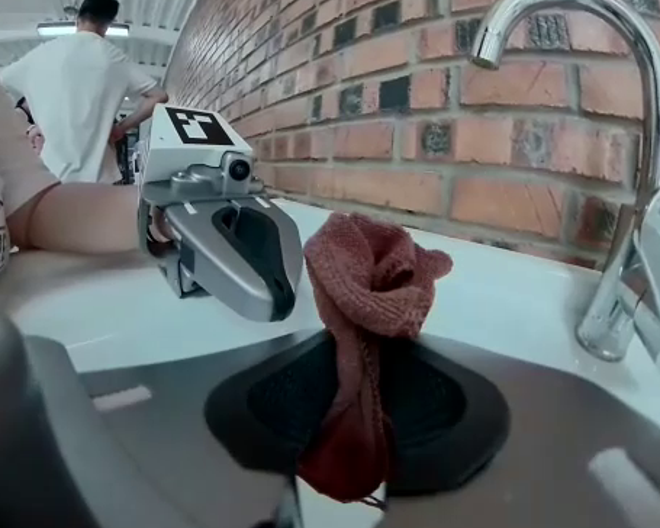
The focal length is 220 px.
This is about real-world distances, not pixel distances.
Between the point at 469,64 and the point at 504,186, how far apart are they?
0.454ft

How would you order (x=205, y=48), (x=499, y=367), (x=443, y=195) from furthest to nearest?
(x=205, y=48) > (x=443, y=195) > (x=499, y=367)

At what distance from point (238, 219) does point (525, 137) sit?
0.27 meters

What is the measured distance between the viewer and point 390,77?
20.5 centimetres

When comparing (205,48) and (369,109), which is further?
(205,48)

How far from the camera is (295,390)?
0.08 metres

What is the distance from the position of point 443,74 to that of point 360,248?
23.5cm

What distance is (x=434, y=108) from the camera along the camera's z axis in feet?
0.60

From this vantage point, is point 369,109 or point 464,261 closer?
point 464,261

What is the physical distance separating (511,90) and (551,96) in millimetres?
41

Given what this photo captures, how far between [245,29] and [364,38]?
52.9 centimetres

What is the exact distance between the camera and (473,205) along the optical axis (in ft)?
0.63

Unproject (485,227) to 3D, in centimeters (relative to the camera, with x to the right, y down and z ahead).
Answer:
(16.0, -3.3, 18.9)

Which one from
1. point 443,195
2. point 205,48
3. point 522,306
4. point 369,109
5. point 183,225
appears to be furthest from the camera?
point 205,48

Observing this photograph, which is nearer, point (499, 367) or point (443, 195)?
point (499, 367)

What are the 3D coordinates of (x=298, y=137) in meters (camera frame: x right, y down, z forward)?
(-0.065, -0.228, 0.359)

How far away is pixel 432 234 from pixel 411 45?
0.24 metres

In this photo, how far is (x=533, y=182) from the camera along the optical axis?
141 millimetres

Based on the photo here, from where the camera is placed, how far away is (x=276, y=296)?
0.11 m

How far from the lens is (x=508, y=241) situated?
17.6 cm

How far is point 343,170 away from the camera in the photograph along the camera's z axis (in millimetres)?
306

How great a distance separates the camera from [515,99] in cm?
12.3

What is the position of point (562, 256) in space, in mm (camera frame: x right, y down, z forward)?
(217, 4, 141)
